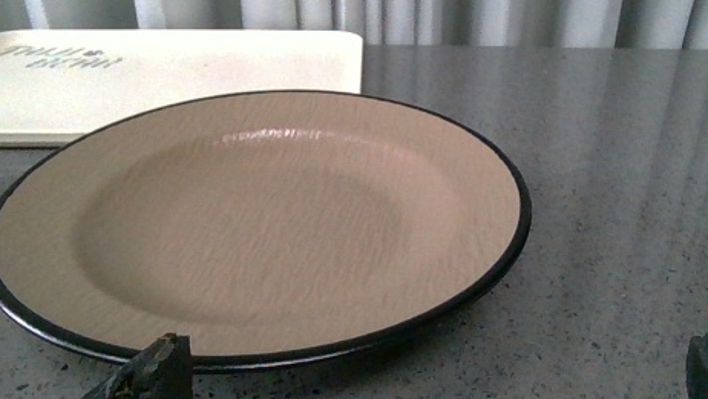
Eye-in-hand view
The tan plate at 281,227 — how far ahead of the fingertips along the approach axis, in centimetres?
17.7
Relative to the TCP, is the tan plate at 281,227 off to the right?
no
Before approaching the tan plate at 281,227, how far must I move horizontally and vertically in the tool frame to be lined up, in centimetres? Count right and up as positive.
[-5.4, -8.3]
